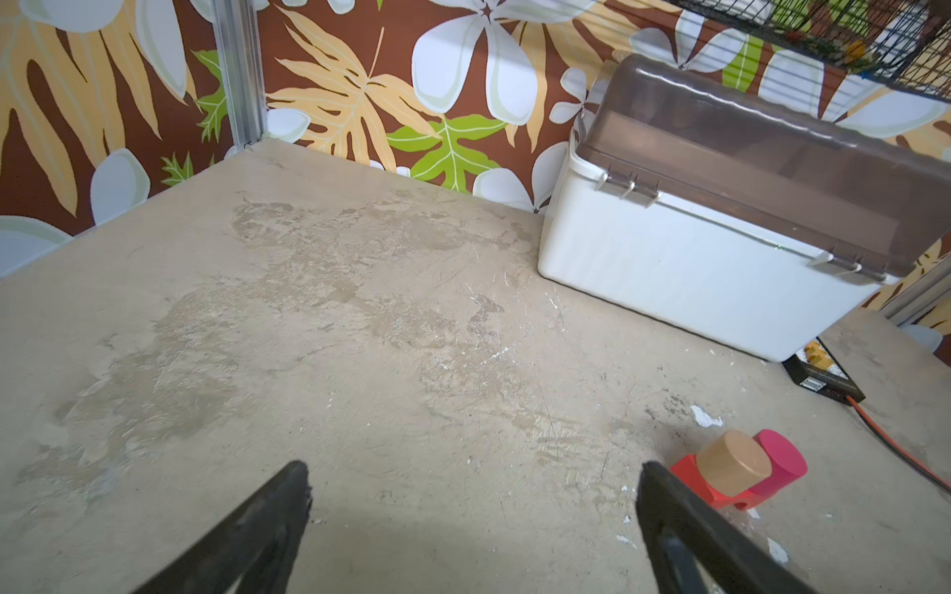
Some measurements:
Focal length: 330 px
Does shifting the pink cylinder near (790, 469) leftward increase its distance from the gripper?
no
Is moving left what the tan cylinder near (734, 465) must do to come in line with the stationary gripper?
yes
